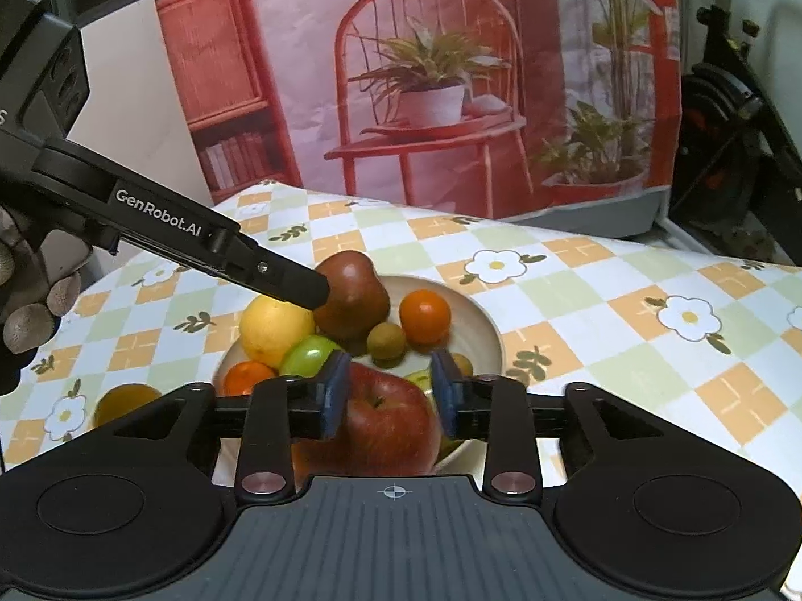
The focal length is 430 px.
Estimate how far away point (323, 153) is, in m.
0.881
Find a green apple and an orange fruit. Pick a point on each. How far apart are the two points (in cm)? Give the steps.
Green apple: at (302, 360), depth ≈ 24.8 cm
Orange fruit: at (423, 309), depth ≈ 28.8 cm
Offset across the image ≈ 8.0 cm
Depth offset = 28.8 − 24.8 = 4.0 cm
Distance = √(offset across the image² + depth offset²) = √(8.0² + 4.0²) = 8.9 cm
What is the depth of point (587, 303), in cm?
30.9
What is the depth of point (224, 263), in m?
0.147
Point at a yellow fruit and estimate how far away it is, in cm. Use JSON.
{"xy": [271, 327], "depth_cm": 27.1}
